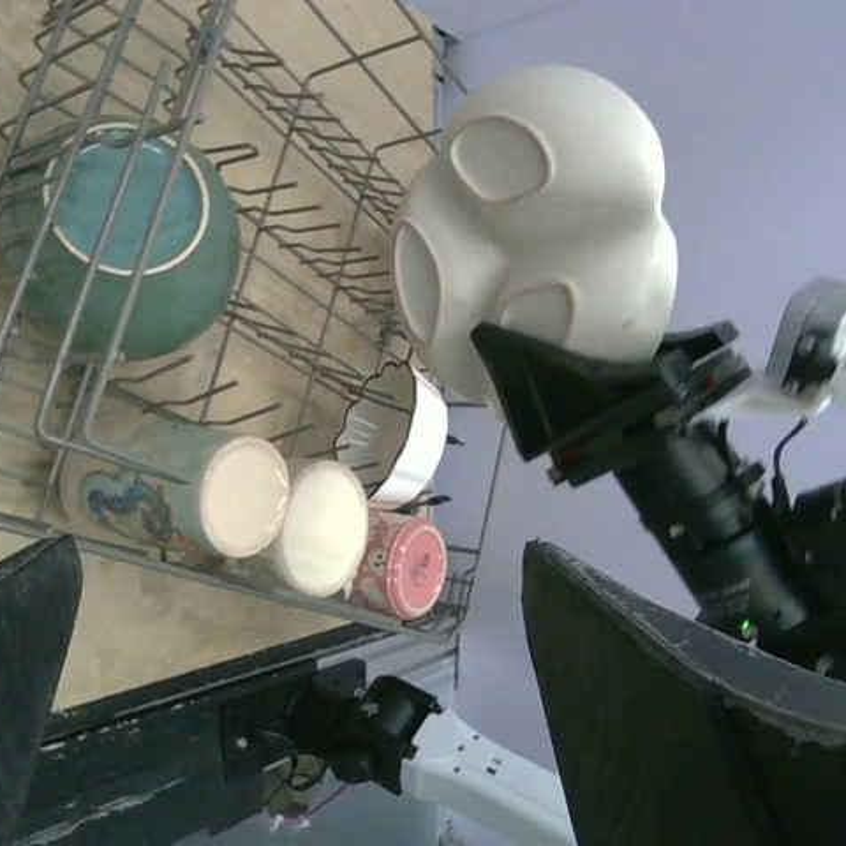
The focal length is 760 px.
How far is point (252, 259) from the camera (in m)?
0.684
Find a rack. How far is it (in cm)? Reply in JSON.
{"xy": [6, 409], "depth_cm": 50.8}
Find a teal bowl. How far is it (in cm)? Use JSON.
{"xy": [187, 277], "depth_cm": 44.5}
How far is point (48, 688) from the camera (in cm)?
13.0
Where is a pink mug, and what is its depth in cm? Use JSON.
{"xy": [400, 571], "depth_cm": 62.2}
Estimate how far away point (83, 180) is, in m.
0.422
